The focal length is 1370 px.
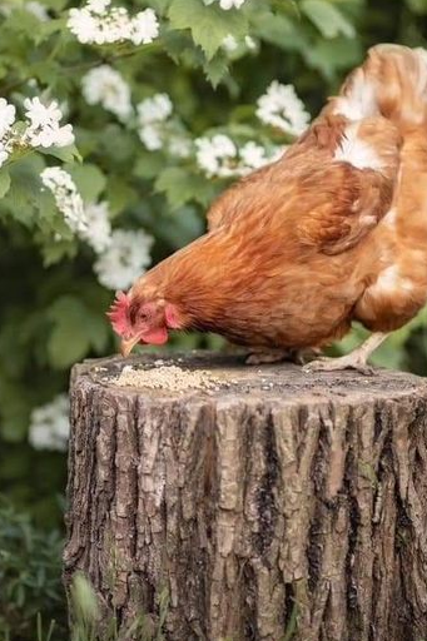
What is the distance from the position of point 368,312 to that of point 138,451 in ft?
3.47

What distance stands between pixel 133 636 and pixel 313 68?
3341 millimetres

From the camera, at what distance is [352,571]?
141 inches

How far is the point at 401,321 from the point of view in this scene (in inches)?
174

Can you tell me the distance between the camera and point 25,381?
598 cm

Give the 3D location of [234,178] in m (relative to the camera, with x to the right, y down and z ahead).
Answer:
(0.08, -0.51, 4.90)

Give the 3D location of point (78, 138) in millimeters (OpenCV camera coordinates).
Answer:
(-508, -684, 5133)

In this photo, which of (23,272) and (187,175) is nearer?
(187,175)

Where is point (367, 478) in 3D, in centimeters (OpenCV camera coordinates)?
(40, 41, 356)

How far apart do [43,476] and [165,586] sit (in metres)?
2.51

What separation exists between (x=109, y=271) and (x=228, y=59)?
1.01m

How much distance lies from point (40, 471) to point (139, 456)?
249 cm

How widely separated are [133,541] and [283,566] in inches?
15.9

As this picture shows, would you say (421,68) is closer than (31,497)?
Yes

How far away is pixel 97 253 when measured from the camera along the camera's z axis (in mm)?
5535

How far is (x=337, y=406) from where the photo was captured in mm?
3528

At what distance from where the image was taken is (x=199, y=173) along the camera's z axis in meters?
4.96

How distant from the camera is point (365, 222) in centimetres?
425

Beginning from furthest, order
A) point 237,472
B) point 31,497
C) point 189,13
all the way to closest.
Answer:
point 31,497 > point 189,13 > point 237,472

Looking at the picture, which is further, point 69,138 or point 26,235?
point 26,235

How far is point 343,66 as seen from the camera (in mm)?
6256

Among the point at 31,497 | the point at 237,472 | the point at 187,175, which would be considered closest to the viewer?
the point at 237,472

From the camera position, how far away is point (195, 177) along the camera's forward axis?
495 cm
